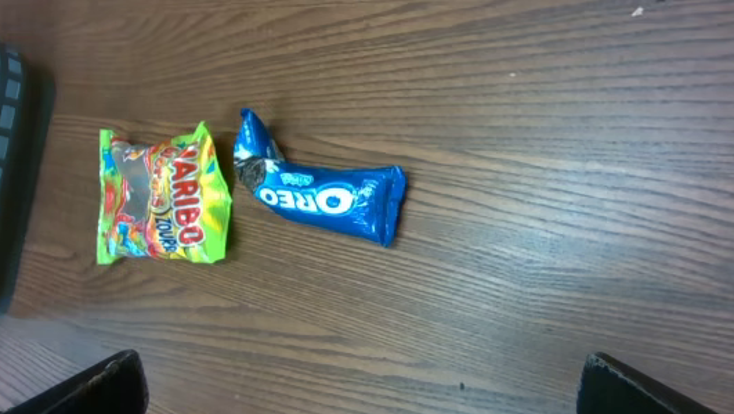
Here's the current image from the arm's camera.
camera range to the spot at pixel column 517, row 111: 33.1 cm.
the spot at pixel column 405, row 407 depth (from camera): 34.0 cm.
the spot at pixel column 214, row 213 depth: 41.9 cm.
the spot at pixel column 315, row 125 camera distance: 40.1 cm.
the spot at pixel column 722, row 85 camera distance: 28.1 cm.
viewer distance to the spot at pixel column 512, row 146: 32.9 cm.
